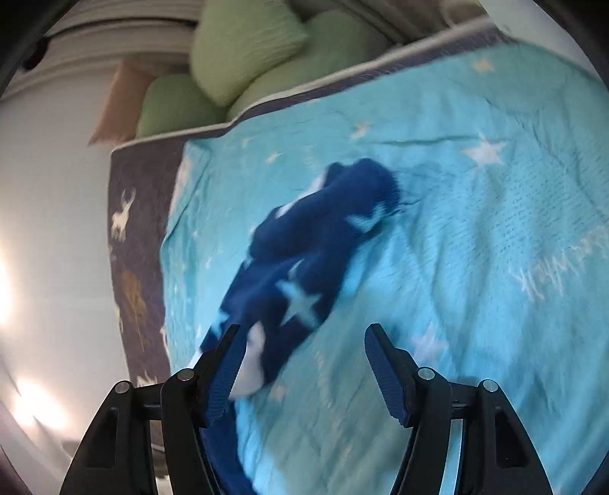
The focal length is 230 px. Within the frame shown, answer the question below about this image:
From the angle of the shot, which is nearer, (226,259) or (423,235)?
(423,235)

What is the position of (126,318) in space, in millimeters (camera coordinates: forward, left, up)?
(888, 885, -256)

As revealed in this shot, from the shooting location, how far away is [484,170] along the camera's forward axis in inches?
2.89

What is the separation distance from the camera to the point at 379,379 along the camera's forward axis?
0.282 ft

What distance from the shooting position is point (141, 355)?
2.989 ft

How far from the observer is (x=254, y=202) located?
0.927ft

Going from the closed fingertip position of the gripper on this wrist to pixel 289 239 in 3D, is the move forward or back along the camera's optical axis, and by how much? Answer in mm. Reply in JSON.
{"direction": "forward", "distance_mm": 29}

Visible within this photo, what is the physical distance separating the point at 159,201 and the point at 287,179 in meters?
0.656

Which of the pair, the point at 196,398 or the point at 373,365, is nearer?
the point at 196,398

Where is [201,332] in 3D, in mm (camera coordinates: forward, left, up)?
(363, 177, -112)

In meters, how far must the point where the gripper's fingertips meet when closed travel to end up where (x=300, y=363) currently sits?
0.037

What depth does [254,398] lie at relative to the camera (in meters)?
0.192

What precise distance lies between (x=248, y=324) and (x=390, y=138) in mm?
173

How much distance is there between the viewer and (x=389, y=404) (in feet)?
0.237

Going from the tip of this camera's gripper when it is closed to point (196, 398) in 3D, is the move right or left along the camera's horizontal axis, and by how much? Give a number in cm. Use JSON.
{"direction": "left", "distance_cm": 3.7}

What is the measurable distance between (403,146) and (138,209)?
2.986ft

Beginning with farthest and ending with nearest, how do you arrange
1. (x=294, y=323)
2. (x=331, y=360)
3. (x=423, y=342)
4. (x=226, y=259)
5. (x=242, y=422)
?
(x=226, y=259)
(x=242, y=422)
(x=294, y=323)
(x=331, y=360)
(x=423, y=342)

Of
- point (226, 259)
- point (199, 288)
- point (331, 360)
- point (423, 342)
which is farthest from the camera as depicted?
point (199, 288)

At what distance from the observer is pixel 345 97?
19.1 centimetres

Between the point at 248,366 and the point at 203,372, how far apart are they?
113 millimetres

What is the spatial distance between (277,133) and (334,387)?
0.302 m

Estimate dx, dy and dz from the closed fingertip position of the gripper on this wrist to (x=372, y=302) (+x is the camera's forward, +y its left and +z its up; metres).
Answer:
(-0.015, -0.033, 0.019)

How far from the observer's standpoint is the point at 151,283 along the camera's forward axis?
75.6 cm

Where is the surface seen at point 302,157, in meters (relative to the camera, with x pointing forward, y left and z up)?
(0.222, 0.004, 0.112)

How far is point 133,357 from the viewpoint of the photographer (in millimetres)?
949

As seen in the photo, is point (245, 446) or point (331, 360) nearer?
point (331, 360)

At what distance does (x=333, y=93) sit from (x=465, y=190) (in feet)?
0.701
